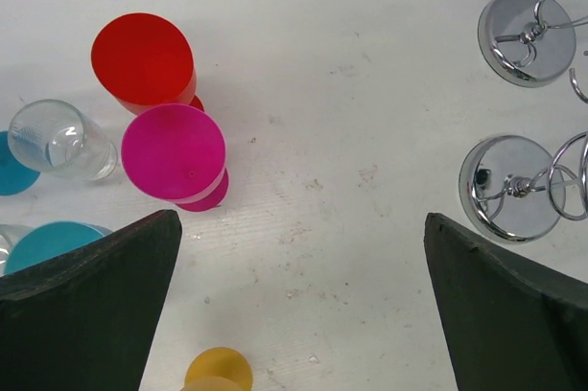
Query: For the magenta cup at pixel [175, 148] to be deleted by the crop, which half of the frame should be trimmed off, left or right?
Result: left
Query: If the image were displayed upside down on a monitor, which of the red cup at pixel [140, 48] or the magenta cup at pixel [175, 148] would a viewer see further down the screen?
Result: the red cup
